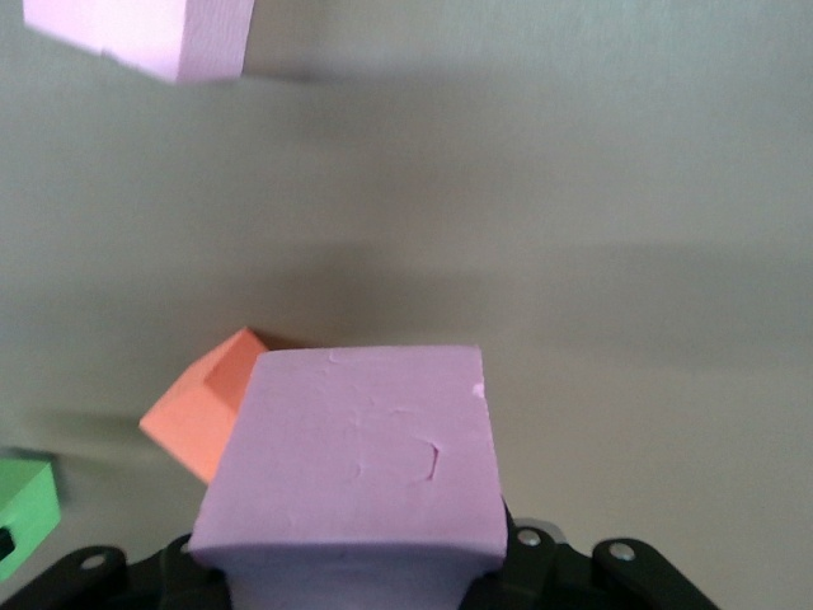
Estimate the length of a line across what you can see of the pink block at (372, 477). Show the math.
Actual size ~ 6.1 cm
Endpoints: (215, 477), (498, 477)
Size in the image = 498 - 215 = 283 px
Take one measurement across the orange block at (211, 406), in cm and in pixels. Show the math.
Actual size ~ 8.3 cm
Endpoints: (172, 454), (263, 344)
Size in the image = sqrt((263 - 172)**2 + (454 - 344)**2) = 143 px
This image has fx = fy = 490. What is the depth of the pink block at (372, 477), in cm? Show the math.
Depth = focal length * actual size / size in the image = 490 * 6.1 / 283 = 10.6 cm
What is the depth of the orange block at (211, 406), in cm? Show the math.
Depth = focal length * actual size / size in the image = 490 * 8.3 / 143 = 28.4 cm
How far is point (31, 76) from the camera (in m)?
0.260
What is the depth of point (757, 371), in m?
0.286
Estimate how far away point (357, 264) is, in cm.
28.7
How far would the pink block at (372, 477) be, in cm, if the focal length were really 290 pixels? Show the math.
Depth = focal length * actual size / size in the image = 290 * 6.1 / 283 = 6.3 cm
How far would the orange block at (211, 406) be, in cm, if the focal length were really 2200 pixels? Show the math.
Depth = focal length * actual size / size in the image = 2200 * 8.3 / 143 = 127.7 cm
